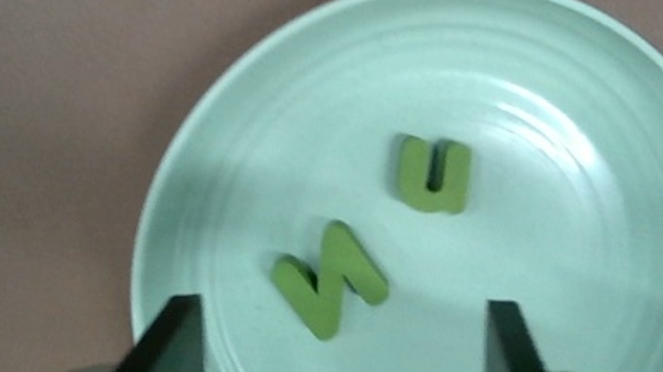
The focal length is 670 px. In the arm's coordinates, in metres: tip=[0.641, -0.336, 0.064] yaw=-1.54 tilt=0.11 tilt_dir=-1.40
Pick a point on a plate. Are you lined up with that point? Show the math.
Plate: pixel (605, 190)
Going straight down, the gripper lands at: (335, 270)
Error right in the image: about 0.094 m
Error up in the image: about 0.022 m
Image right, in the arm's axes = (cos(yaw), sin(yaw)) = (cos(-1.54), sin(-1.54)) = (0.031, -1.000)
Image up, in the arm's axes = (-sin(yaw), cos(yaw)) = (1.000, 0.031)
Move = error right * image right + error up * image up = 0.094 * (0.031, -1.000) + 0.022 * (1.000, 0.031) = (0.025, -0.093) m
New position = tip + move = (0.641, -0.336) + (0.025, -0.093) = (0.666, -0.429) m
Distance to move = sqrt(0.025^2 + (-0.093)^2) = 0.096 m
Lined up (within 0.02 m)? 0.096 >= 0.02, so no
